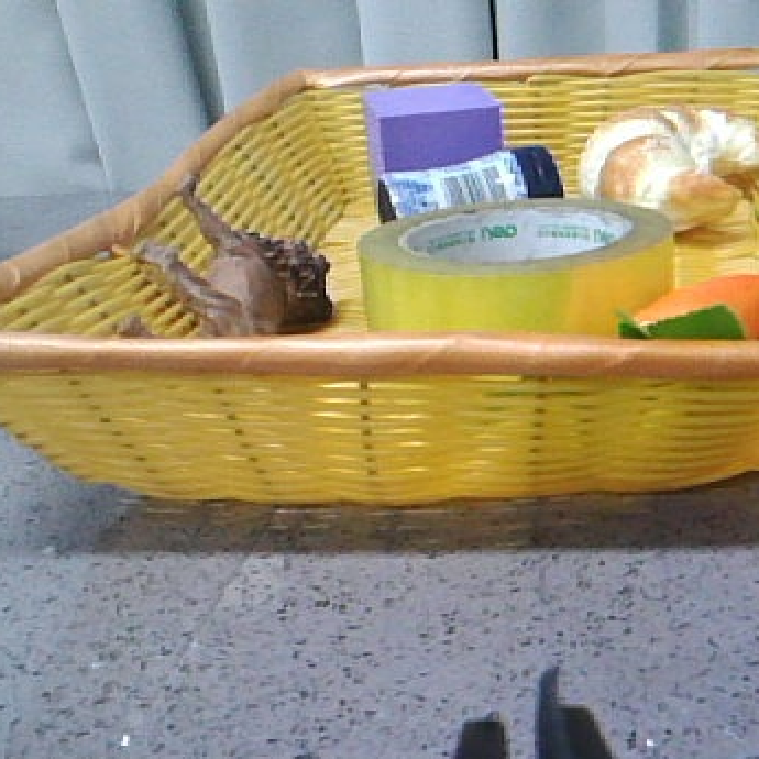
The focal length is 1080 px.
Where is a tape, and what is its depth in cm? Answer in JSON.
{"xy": [548, 265], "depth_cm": 33.9}
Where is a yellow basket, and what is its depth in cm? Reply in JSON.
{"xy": [348, 412], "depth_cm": 29.3}
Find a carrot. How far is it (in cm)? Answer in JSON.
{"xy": [749, 291], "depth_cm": 39.5}
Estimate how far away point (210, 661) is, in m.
0.269
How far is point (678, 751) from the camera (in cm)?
22.9
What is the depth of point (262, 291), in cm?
41.4
